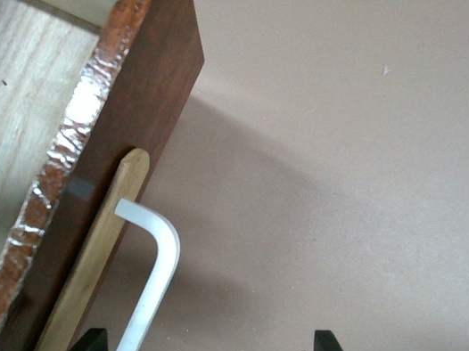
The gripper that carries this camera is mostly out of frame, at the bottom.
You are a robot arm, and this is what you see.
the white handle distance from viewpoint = 0.141 meters.
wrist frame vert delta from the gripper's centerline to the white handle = 0.066 meters up.
